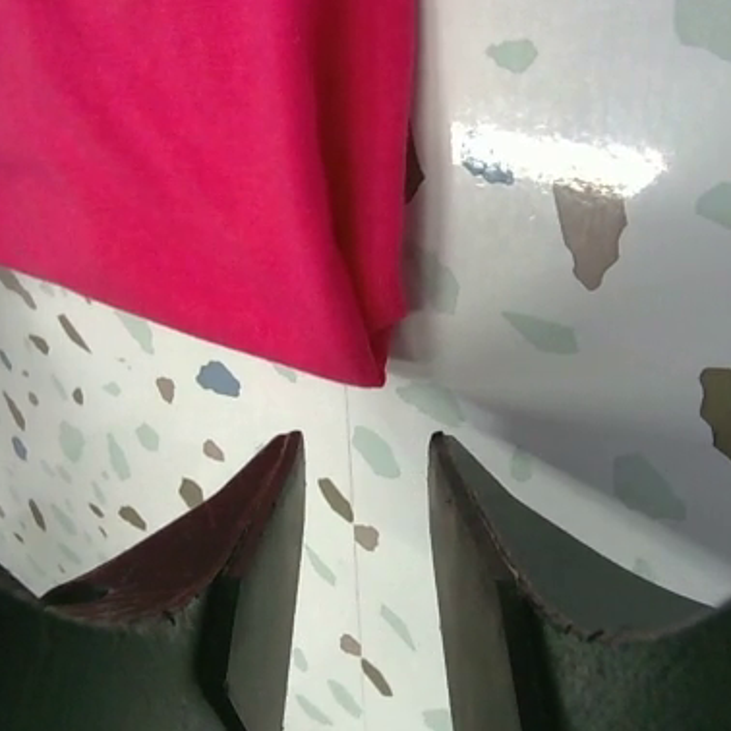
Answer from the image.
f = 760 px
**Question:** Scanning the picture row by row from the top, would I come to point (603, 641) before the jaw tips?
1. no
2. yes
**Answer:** 1

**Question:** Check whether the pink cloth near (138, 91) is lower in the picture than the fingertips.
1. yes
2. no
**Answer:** 2

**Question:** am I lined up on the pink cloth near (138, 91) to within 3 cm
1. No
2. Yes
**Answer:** 1

